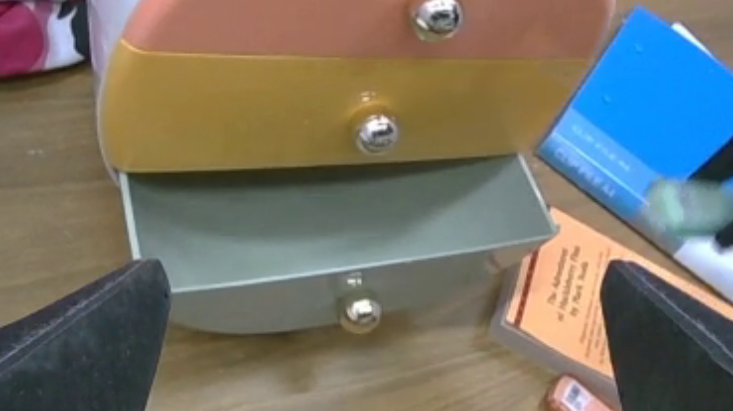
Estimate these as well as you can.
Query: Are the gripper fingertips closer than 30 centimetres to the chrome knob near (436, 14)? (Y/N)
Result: Y
